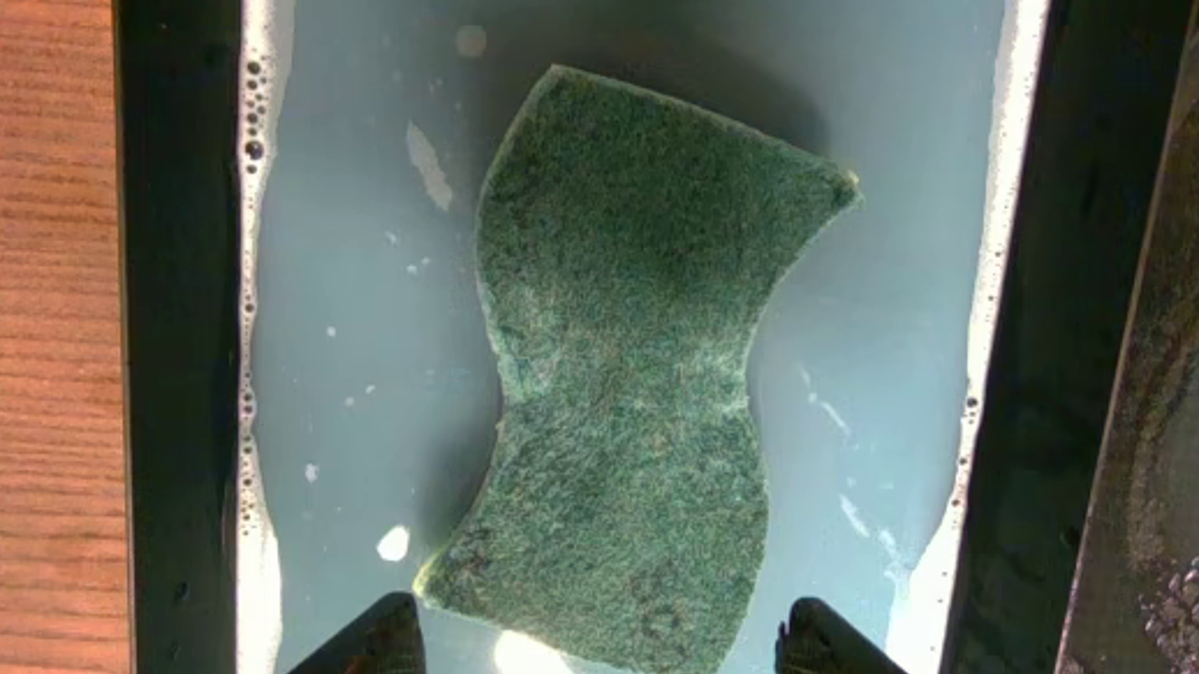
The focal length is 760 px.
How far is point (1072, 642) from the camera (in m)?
0.200
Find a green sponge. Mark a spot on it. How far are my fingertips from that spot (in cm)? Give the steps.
Where the fingertips would meet: at (596, 636), depth ≈ 9.5 cm
Green sponge: at (656, 209), depth ≈ 14.4 cm
Ahead = object depth − fingertip depth = 14.4 − 9.5 = 4.9 cm
Right of the fingertips ≈ 1.1 cm
Down from the fingertips ≈ -6.4 cm
Straight-line distance = √(ahead² + right² + down²) = √(4.9² + 1.1² + (-6.4)²) = 8.1 cm
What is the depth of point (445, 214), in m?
0.167
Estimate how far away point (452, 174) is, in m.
0.165
